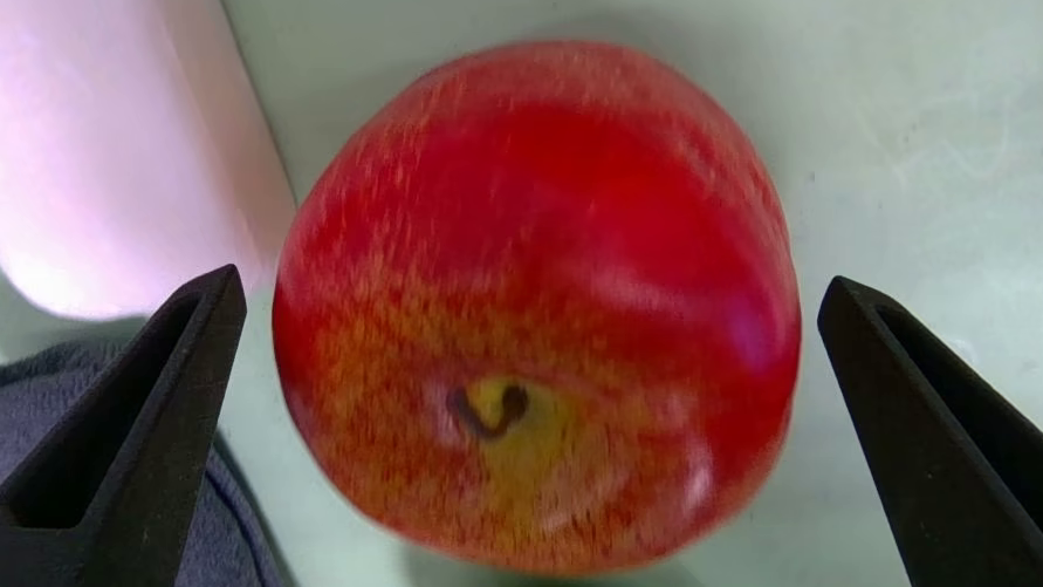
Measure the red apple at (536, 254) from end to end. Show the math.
Actual size ≈ 7.3 cm
Endpoints: (536, 43), (536, 572)
Size in the image = 572 - 43 = 529 px
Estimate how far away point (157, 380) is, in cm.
9.3
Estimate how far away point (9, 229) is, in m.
0.153
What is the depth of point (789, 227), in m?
0.146
